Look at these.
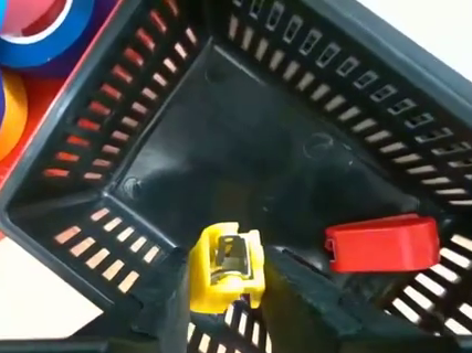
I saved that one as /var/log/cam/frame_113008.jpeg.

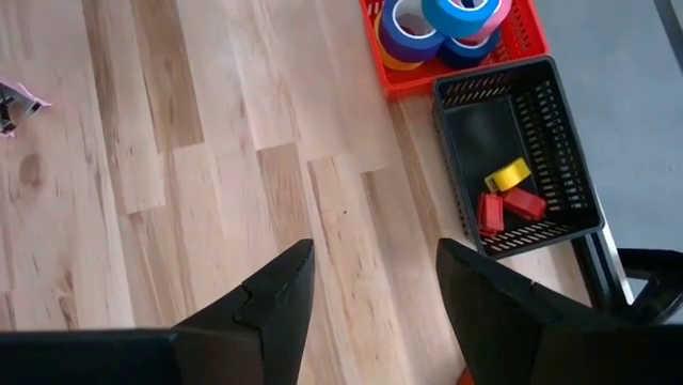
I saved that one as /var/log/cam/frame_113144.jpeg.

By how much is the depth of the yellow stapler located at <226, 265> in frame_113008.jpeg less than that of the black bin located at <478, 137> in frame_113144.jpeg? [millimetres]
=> 239
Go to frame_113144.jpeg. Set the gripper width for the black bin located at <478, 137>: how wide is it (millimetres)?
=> 114
